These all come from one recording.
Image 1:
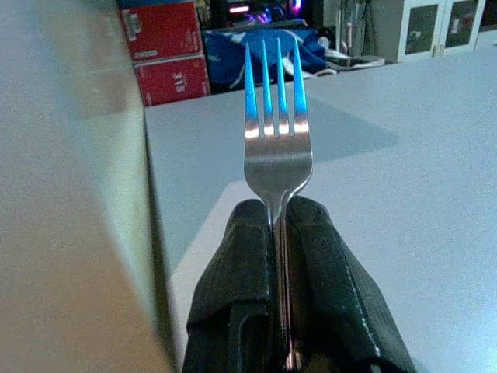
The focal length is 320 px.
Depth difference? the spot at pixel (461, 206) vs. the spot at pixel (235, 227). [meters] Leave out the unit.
0.183
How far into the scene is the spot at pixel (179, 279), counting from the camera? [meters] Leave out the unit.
0.217
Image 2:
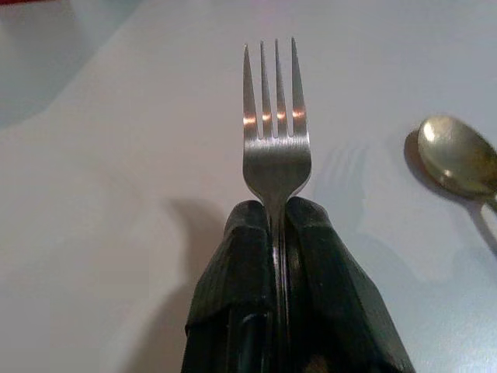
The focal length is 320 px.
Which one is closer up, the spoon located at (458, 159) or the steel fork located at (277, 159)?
steel fork
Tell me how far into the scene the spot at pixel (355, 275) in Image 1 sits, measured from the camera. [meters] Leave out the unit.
0.064
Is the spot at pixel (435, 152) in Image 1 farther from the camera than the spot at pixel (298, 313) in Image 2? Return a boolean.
true
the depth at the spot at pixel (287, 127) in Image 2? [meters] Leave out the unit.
0.119
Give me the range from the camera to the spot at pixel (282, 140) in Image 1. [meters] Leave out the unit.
0.124
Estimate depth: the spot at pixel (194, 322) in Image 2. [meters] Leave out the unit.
0.062
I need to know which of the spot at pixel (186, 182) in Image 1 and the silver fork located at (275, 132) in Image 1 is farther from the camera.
spot at pixel (186, 182) in Image 1
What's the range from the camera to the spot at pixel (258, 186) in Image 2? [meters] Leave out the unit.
0.108
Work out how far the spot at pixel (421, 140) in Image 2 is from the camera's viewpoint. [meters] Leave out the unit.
0.176
